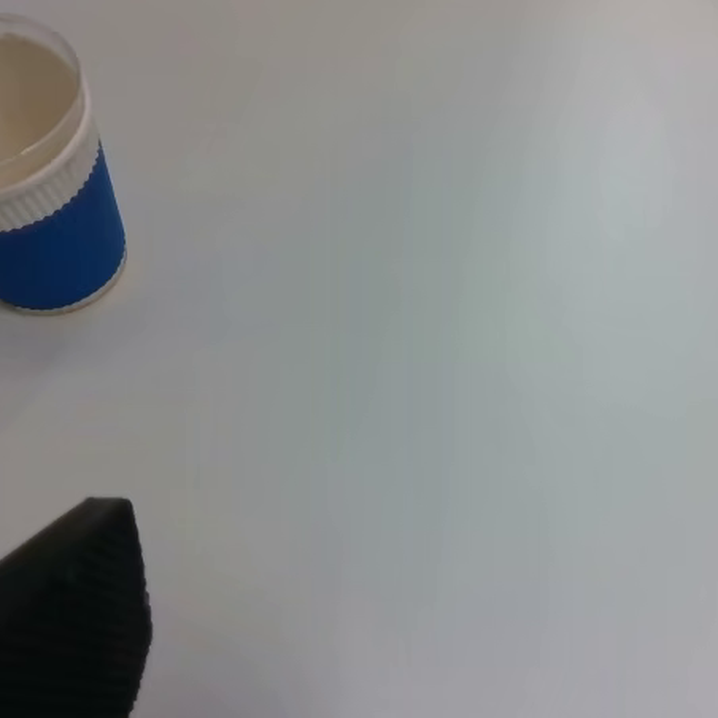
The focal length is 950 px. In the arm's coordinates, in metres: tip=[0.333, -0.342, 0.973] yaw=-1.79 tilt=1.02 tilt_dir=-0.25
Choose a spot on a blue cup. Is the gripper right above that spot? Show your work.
Blue cup: pixel (50, 242)
Where the gripper would land: below the image
Error right in the image ≈ -0.156 m
Error up in the image ≈ 0.195 m
Image right, in the arm's axes = (cos(yaw), sin(yaw)) = (cos(-1.79), sin(-1.79)) = (-0.217, -0.976)
Image up, in the arm's axes = (-sin(yaw), cos(yaw)) = (0.976, -0.217)
Move = error right × image right + error up × image up = -0.156 × (-0.217, -0.976) + 0.195 × (0.976, -0.217) = (0.224, 0.110) m
Goal = tip + move = (0.333, -0.342) + (0.224, 0.110) = (0.557, -0.232) m
Length of the move = √(0.224² + 0.110²) = 0.250 m
Lined up (within 0.02 m)? 0.250 ≥ 0.02, so no
